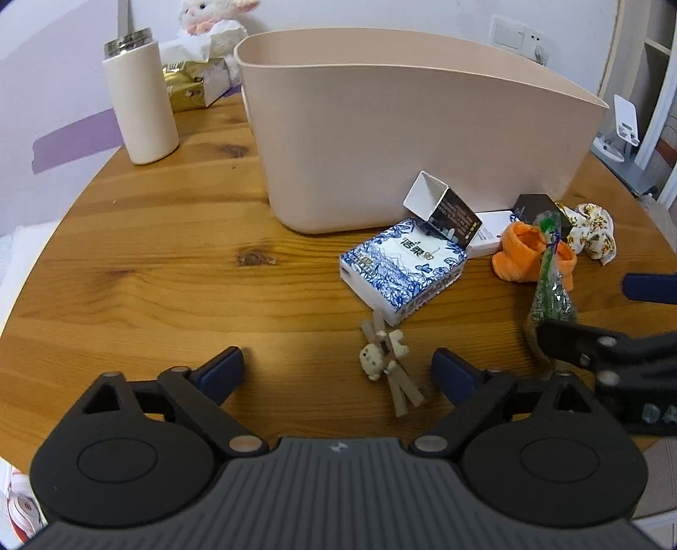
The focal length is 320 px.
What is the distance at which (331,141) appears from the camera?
0.495 ft

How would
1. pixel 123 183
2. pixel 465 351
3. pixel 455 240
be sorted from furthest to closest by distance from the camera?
pixel 123 183
pixel 455 240
pixel 465 351

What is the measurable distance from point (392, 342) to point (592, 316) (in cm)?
16.0

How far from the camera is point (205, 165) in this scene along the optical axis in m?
0.286

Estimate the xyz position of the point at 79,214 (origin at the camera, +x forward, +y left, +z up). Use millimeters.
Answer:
(243, 275, 64)

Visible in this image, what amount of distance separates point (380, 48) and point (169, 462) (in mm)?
370

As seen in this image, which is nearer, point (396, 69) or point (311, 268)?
point (396, 69)

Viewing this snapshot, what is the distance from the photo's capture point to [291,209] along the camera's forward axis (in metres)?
0.191

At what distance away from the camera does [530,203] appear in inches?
7.97

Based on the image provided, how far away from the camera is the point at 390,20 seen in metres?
0.486

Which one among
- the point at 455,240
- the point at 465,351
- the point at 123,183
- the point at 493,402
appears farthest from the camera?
the point at 123,183

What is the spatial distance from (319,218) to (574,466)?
182 millimetres

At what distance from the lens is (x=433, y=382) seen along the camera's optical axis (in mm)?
151

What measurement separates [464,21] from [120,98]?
66.0 centimetres

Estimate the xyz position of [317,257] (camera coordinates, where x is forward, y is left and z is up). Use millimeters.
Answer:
(205, 15, 12)

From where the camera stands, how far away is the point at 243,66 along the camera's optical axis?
12.5 centimetres

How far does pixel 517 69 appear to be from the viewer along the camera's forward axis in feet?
0.854

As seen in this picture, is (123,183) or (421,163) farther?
(123,183)

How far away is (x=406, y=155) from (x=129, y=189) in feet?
0.906

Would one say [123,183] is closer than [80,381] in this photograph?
No

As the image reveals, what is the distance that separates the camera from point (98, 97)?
44.1 cm

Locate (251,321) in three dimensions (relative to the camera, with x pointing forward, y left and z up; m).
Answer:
(0.173, 0.051, -0.026)

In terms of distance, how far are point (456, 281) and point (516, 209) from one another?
86mm
